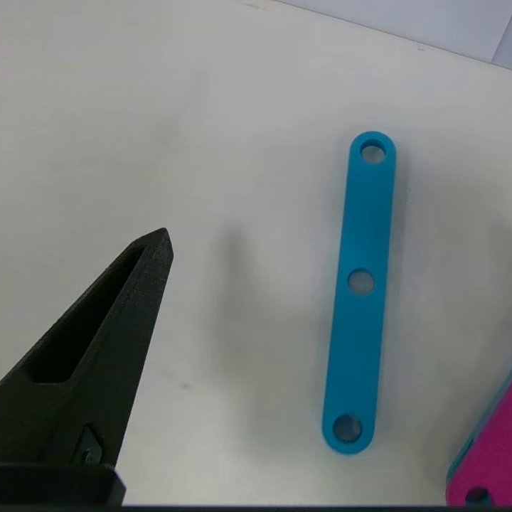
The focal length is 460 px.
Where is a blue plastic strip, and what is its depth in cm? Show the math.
Pixel: (358, 321)
Endpoints: (345, 453), (377, 132)
Span in the image = sqrt((377 - 345)**2 + (453 - 132)**2) = 323 px
Physical span ~ 11.8 cm
Depth = focal length * physical span / span in the image = 460 * 11.8 / 323 = 16.8 cm
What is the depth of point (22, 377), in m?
0.078
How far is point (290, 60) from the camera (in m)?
0.200
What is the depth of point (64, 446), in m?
0.072
